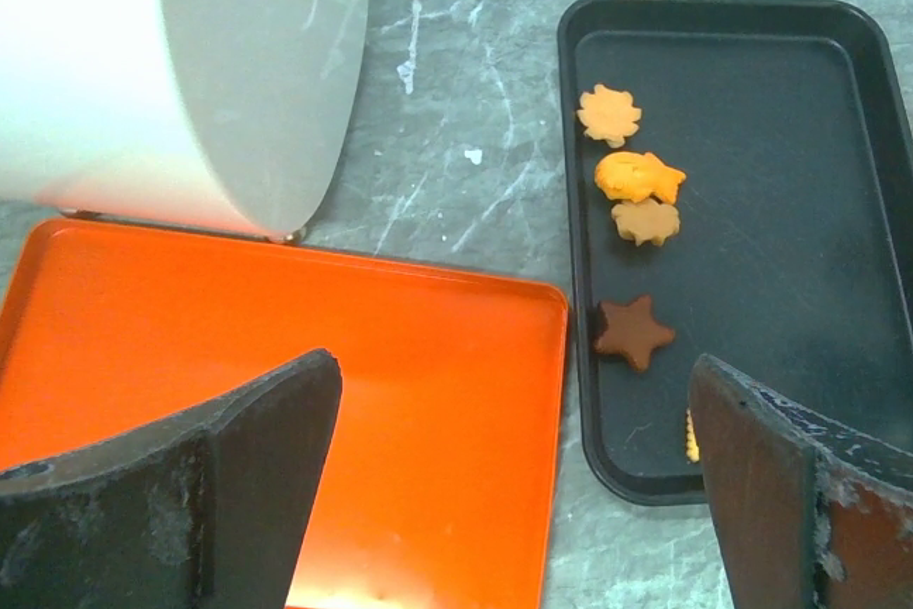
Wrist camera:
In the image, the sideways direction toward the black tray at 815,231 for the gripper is right.
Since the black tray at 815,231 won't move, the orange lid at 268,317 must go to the right in the image to meet it.
